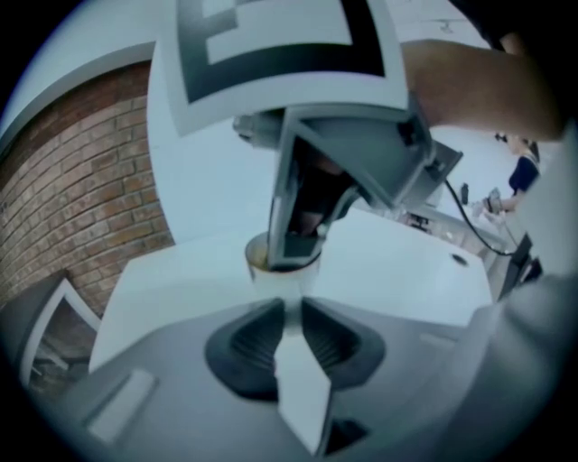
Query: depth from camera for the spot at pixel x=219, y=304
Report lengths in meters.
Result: 0.161m
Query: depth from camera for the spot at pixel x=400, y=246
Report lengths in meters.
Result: 0.277m
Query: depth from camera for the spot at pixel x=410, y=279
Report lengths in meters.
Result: 0.189m
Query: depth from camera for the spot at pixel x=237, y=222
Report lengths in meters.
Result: 0.377m
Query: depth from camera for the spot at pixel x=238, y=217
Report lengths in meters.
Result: 0.375m
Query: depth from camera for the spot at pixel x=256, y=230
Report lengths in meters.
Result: 0.365m
